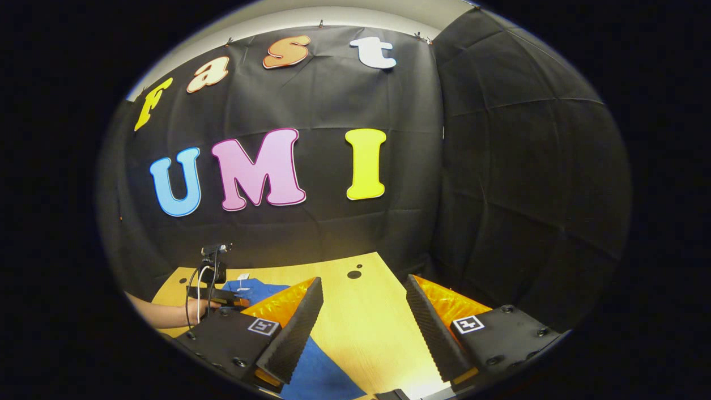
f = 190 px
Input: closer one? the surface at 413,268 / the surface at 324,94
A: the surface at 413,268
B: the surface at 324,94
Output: B
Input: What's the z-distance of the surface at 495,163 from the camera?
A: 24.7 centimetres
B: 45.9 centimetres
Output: B
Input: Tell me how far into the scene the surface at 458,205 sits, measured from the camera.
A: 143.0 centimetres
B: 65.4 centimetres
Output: B
